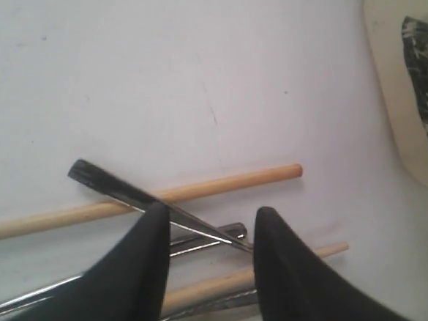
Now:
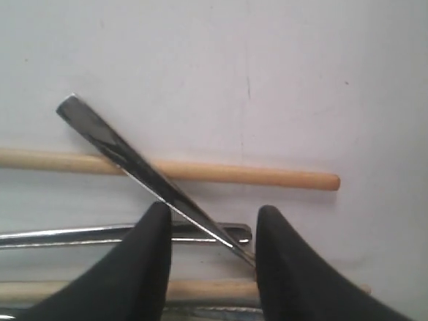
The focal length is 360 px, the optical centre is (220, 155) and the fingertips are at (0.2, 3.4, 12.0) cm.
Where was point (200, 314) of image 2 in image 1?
[220, 306]
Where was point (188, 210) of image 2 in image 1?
[192, 224]
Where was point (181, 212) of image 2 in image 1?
[186, 227]
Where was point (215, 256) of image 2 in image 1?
[221, 255]
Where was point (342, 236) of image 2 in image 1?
[314, 210]
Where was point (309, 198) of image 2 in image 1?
[282, 187]
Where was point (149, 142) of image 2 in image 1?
[147, 179]
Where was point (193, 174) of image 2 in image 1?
[188, 194]
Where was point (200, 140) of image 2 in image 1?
[187, 165]
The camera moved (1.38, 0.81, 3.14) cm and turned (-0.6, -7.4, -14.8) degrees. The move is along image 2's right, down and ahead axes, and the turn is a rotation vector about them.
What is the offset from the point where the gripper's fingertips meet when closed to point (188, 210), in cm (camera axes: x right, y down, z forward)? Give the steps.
In image 1: (192, 224)
Lens distortion: small
With the camera's turn undone = (192, 224) rotated by (0.6, 7.4, 14.8) degrees = (222, 216)
Shift in x = 222 − 188 = 34 px
Pixels from centre = 222 − 220 = 2 px
Depth = (focal length × move right − pixels from centre × move ahead) / shift = (360 × 1.38 − 2 × 3.14) / 34 = (496.8 − 6.28) / 34 = 490.52 / 34 = 14.4 cm
Right of the camera = (x − centre x) × depth / focal length = (188 − 220) × 14.4 / 360 = -1.3 cm
Down from the camera = (y − centre y) × depth / focal length = (210 − 155) × 14.4 / 360 = 2.2 cm
Offset = (right, down, depth) − fingertips = (-1.3, 2.2, 14.4) − (0.2, 3.4, 12.0) = (-1.5, -1.2, 2.4) cm
If I closed now, would that point be between the fingertips? no
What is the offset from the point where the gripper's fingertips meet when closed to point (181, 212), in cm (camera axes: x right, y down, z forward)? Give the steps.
In image 1: (186, 227)
Lens distortion: small
With the camera's turn undone = (186, 227) rotated by (0.6, 7.4, 14.8) degrees = (215, 218)
Shift in x = 215 − 181 = 34 px
Pixels from centre = 215 − 220 = -5 px
Depth = (focal length × move right − pixels from centre × move ahead) / shift = (360 × 1.38 − (-5) × 3.14) / 34 = (496.8 − (-15.7)) / 34 = 512.5 / 34 = 15.1 cm
Right of the camera = (x − centre x) × depth / focal length = (181 − 220) × 15.1 / 360 = -1.6 cm
Down from the camera = (y − centre y) × depth / focal length = (212 − 155) × 15.1 / 360 = 2.4 cm
Offset = (right, down, depth) − fingertips = (-1.6, 2.4, 15.1) − (0.2, 3.4, 12.0) = (-1.8, -1.0, 3.1) cm
If I closed now, would that point be between the fingertips? no
